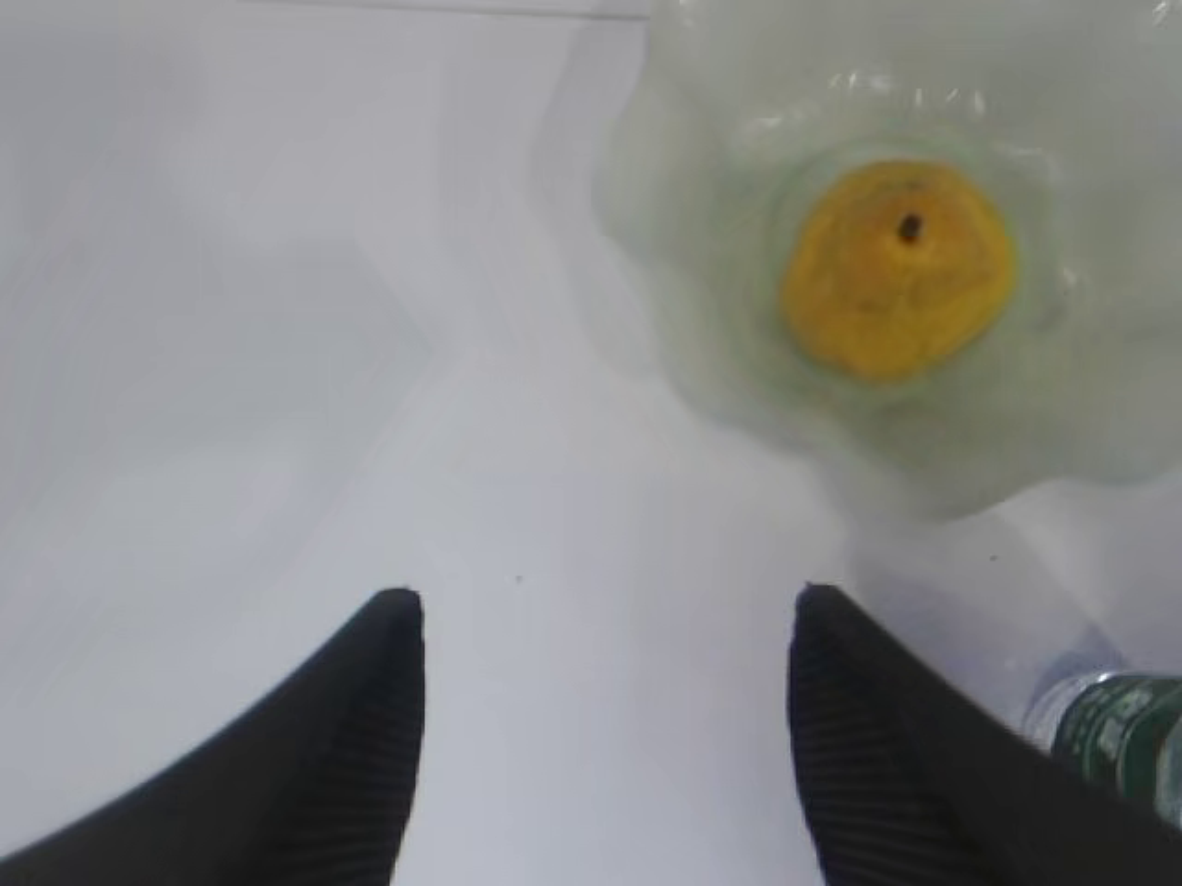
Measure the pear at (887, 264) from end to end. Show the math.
Physical span ≈ 6.6 cm
Edge pixels: (826, 191), (958, 349)
Span in the image = √((958 - 826)² + (349 - 191)²) = 206 px
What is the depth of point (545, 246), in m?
0.34
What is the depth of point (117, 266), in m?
0.34
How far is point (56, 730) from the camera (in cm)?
30.2
